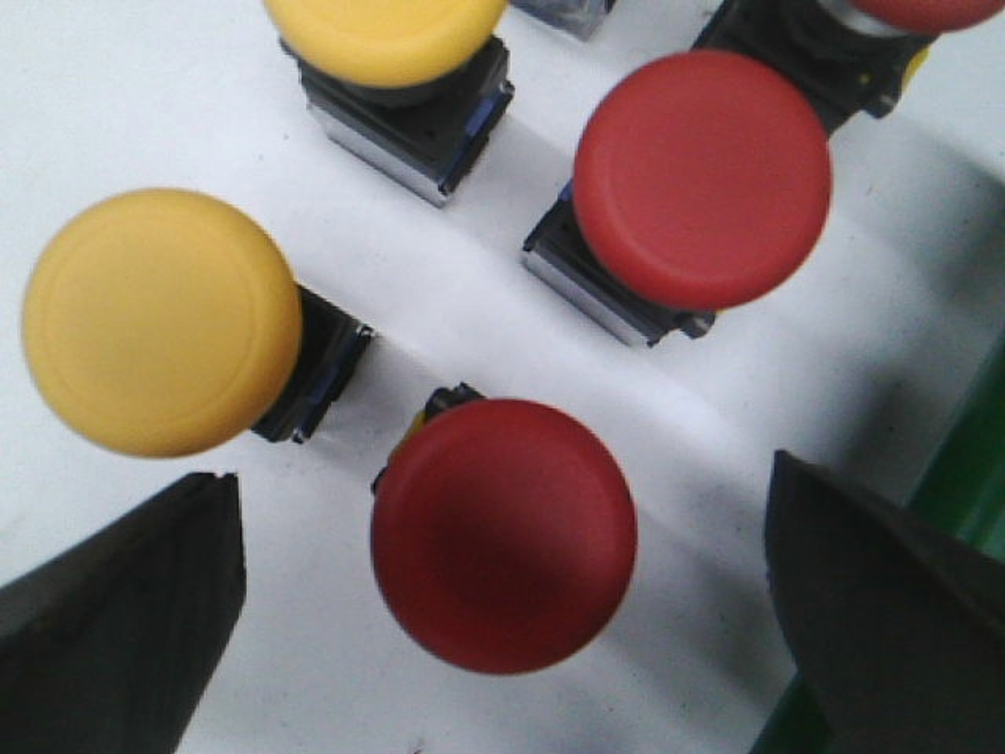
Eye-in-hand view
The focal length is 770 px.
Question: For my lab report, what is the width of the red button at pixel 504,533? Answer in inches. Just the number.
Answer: 1.5

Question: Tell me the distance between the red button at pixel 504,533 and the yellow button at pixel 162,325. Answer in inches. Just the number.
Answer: 2.2

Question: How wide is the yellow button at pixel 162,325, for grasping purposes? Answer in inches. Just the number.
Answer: 1.5

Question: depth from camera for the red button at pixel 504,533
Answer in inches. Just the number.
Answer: 4.2

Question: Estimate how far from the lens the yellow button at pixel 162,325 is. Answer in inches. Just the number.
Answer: 4.2

